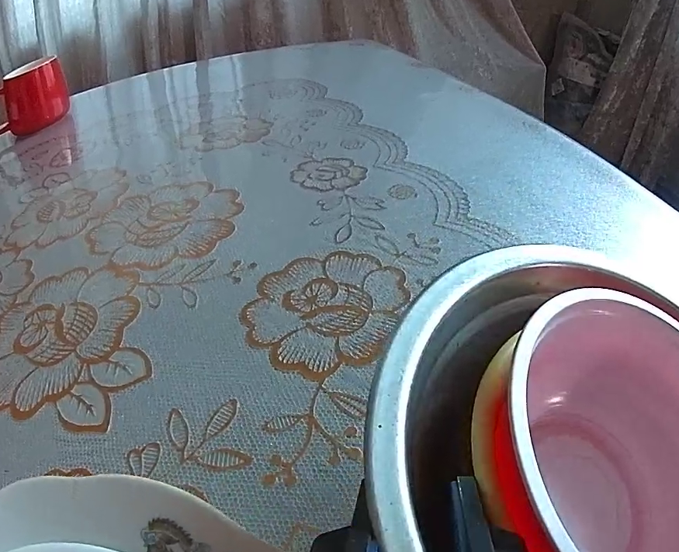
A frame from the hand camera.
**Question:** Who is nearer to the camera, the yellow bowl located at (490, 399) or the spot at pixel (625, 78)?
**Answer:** That's the yellow bowl located at (490, 399).

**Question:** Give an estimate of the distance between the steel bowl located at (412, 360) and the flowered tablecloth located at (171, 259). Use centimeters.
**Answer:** I'd say 20.3 cm.

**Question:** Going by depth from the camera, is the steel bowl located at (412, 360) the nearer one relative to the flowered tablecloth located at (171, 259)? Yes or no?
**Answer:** Yes.

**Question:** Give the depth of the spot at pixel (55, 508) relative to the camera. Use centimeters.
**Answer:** I'd say 11.9 cm.

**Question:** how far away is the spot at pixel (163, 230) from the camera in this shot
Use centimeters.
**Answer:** It's about 30.5 cm away.

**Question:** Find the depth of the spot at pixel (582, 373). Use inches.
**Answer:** 5.8 in, roughly.

